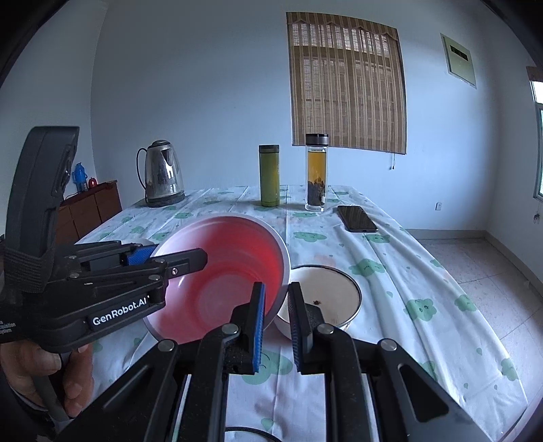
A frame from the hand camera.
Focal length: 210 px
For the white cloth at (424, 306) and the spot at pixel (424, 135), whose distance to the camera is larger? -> spot at pixel (424, 135)
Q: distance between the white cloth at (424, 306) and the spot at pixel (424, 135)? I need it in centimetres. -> 222.1
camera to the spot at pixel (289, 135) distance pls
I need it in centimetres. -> 174.2
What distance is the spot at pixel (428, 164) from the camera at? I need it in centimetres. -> 169.9
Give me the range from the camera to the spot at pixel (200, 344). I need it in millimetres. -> 67
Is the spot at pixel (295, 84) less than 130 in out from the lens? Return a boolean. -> true
